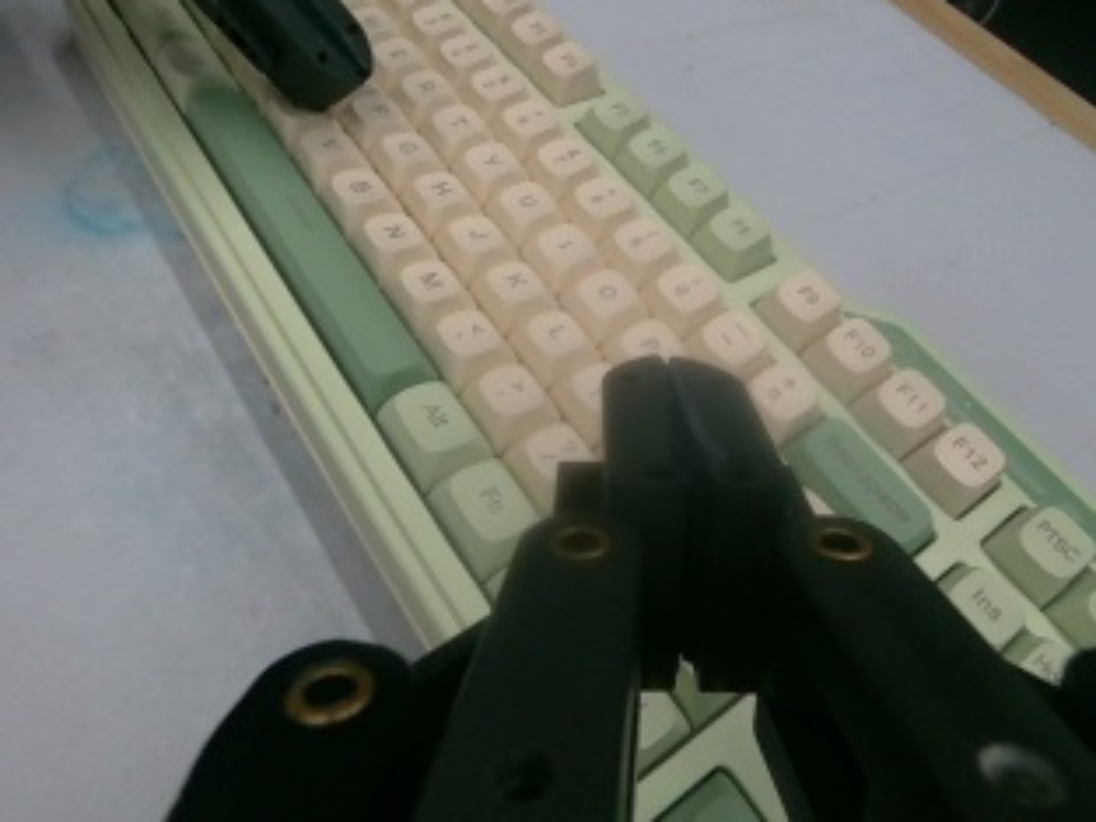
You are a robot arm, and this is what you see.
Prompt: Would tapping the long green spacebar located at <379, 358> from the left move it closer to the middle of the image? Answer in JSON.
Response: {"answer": "yes"}

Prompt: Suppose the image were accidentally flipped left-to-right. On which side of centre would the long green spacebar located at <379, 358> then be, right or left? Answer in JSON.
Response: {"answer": "right"}

